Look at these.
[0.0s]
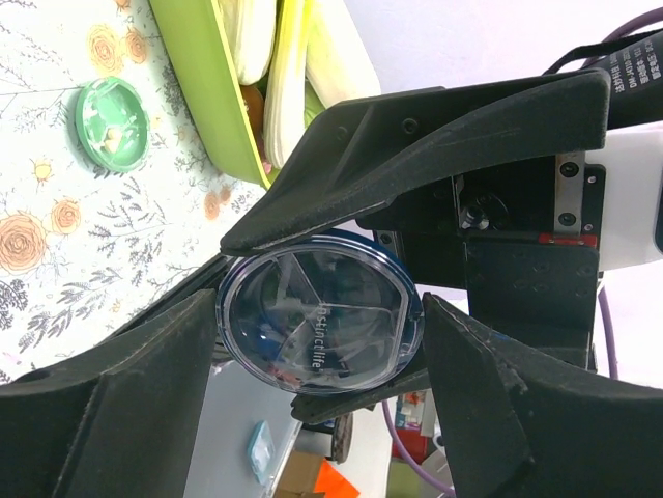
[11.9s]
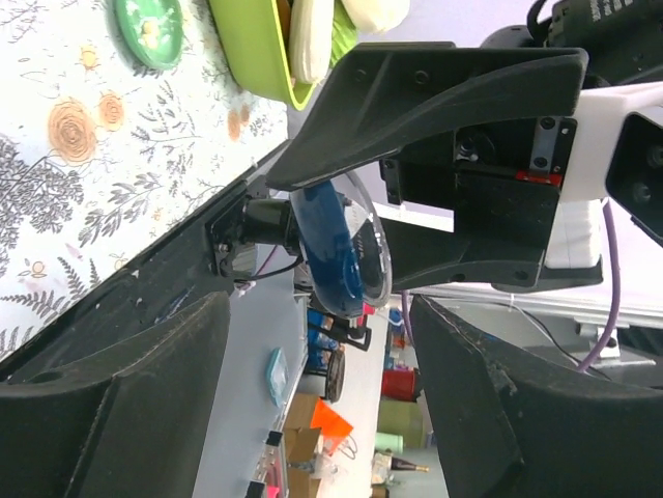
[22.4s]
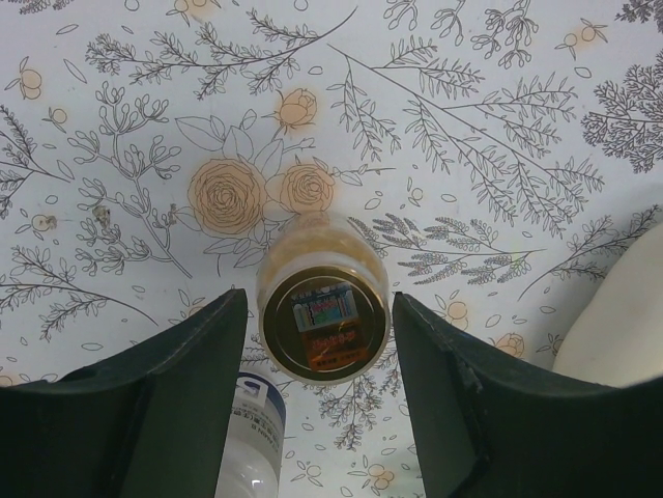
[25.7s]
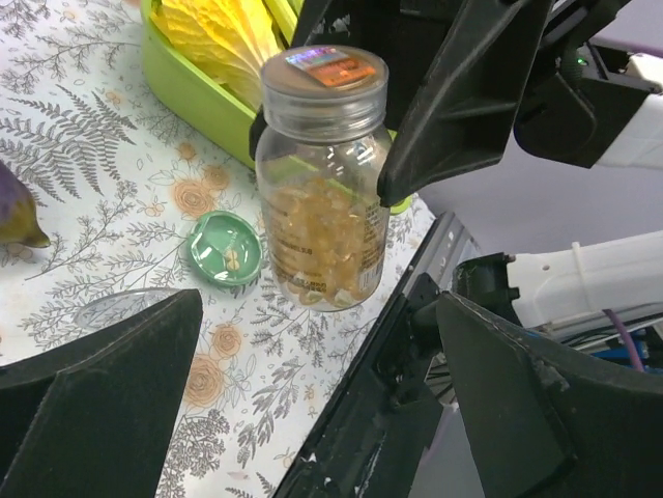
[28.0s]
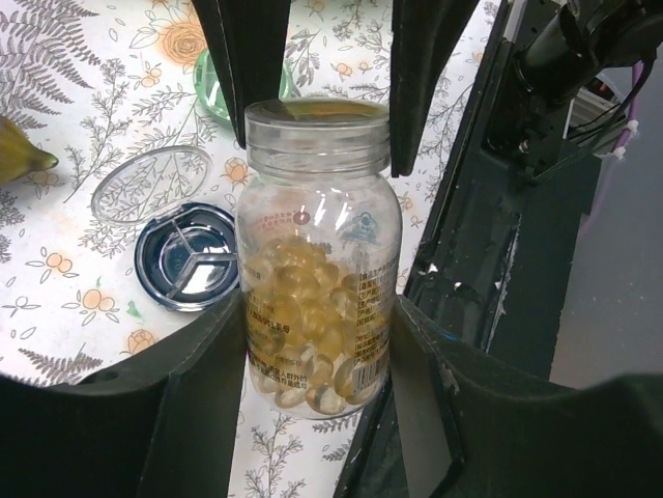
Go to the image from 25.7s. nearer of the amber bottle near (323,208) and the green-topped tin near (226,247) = amber bottle
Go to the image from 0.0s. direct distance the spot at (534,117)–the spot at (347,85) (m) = 0.379
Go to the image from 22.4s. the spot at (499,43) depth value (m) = 0.196
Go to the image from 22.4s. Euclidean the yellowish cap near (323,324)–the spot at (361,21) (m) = 0.152
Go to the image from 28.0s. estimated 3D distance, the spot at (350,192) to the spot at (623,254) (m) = 0.365
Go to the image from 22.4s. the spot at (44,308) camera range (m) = 0.216
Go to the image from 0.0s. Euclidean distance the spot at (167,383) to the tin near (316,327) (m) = 0.059
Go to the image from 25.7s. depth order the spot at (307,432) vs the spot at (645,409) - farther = spot at (307,432)
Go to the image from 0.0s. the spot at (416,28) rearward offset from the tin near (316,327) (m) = 0.491
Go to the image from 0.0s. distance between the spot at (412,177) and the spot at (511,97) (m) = 0.037
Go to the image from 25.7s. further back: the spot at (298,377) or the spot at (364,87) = spot at (298,377)
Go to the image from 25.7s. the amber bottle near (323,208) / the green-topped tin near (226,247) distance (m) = 0.268
